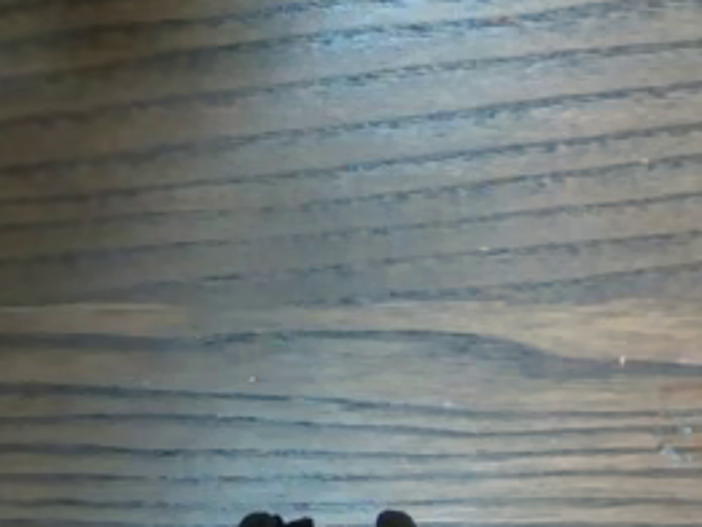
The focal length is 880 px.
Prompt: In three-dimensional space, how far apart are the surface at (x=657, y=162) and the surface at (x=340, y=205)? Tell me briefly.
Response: The distance is about 5.8 centimeters.

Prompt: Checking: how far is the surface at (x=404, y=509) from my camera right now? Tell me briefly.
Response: It's about 17.4 centimeters away.

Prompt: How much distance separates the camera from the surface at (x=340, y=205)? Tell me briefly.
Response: About 15.4 centimeters.

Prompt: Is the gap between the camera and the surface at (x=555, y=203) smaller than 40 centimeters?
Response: Yes.

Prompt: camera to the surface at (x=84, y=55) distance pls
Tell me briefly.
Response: 14.0 centimeters, roughly.

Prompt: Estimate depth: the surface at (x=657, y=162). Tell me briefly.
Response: About 16.0 centimeters.

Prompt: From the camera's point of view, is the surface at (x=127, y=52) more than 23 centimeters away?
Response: No.

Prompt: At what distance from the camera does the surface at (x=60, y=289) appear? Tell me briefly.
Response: Roughly 15.1 centimeters from the viewpoint.

